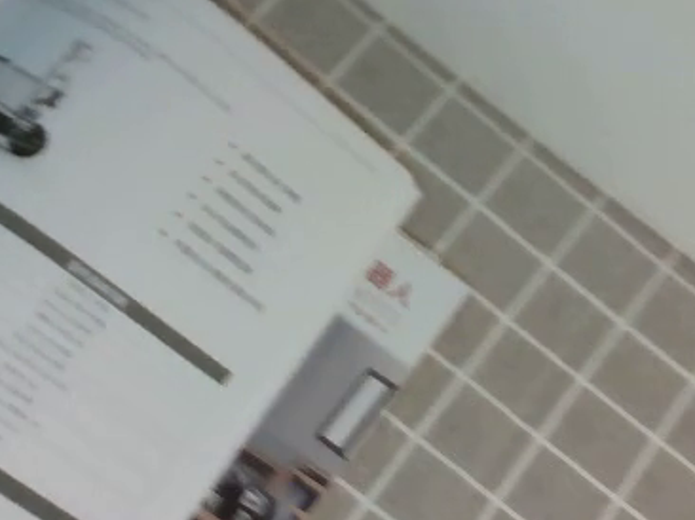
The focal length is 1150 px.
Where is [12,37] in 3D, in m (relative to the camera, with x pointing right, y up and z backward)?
(-0.145, 0.096, -0.517)

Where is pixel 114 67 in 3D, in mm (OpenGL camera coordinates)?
(-102, 84, -521)

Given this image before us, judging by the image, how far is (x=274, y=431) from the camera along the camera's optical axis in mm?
492

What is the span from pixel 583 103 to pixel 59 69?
0.241m

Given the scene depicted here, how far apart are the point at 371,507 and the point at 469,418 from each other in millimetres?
65

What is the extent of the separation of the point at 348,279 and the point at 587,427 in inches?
5.39

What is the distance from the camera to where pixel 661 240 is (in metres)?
0.597

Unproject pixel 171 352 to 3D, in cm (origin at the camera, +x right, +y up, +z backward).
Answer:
(-7.3, -3.9, -48.1)

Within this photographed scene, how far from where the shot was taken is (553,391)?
0.548 metres

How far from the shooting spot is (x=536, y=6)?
52.7 cm

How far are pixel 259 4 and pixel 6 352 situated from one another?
0.723 feet

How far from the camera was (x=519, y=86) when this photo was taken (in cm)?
57.2

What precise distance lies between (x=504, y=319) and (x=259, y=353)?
128mm

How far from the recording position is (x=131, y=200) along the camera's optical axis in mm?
496

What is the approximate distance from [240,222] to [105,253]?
0.061 metres

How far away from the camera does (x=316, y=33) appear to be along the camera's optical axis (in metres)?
0.582

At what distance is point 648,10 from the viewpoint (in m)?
0.490

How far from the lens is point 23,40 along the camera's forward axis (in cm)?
51.7
